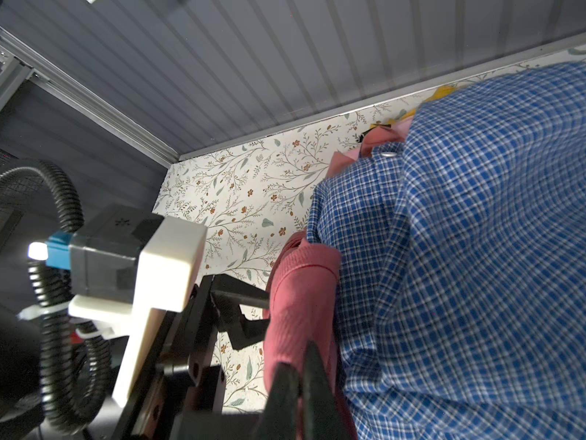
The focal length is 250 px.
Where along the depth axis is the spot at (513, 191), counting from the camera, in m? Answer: 0.145 m
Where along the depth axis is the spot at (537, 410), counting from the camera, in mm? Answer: 123 mm
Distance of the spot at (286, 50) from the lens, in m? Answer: 0.451 m
